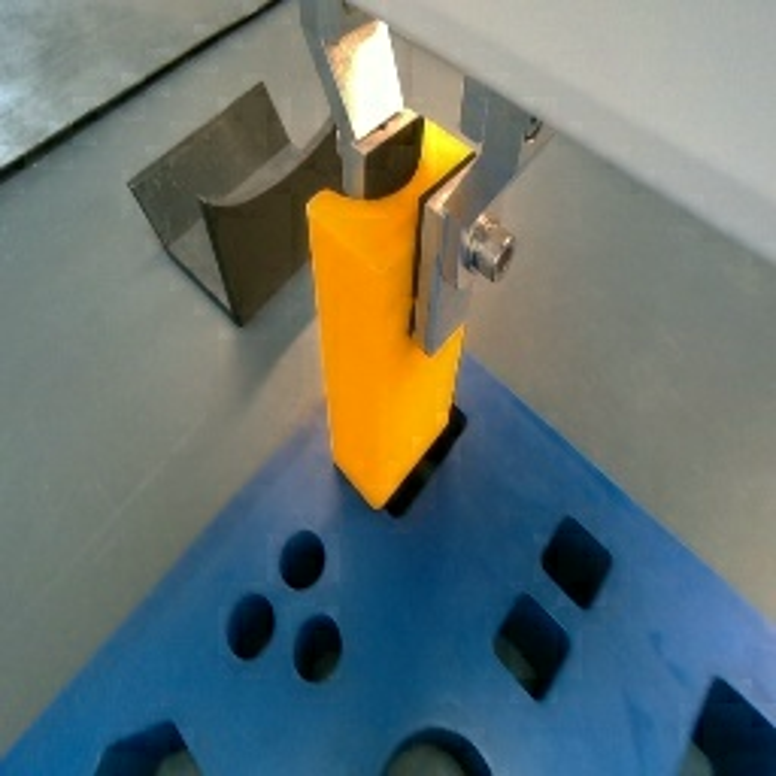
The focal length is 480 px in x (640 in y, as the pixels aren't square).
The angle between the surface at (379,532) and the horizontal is 1°.
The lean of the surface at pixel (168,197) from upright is 34°.
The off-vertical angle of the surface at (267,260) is 0°.
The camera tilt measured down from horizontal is 55°.
